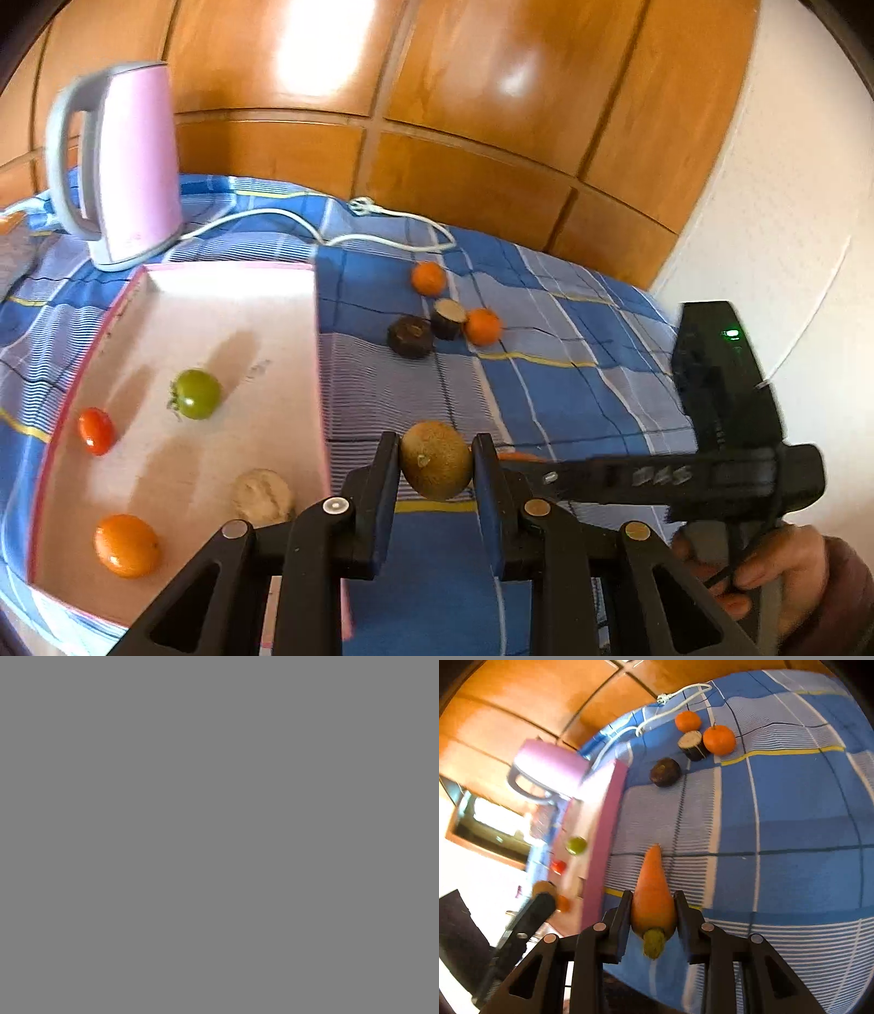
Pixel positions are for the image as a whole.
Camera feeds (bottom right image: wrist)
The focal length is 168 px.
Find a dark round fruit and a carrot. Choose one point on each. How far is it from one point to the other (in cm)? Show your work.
Dark round fruit: pixel (665, 771), depth: about 17.9 cm
Carrot: pixel (653, 897), depth: about 10.0 cm
Gap across the image: about 12.0 cm
Depth gap = 17.9 - 10.0 = 7.9 cm
Distance = sqrt(gap across the image^2 + depth gap^2) = sqrt(12.0^2 + 7.9^2) = 14.4 cm
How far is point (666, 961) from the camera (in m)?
0.121
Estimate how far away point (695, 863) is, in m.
0.138
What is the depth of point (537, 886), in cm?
11.0
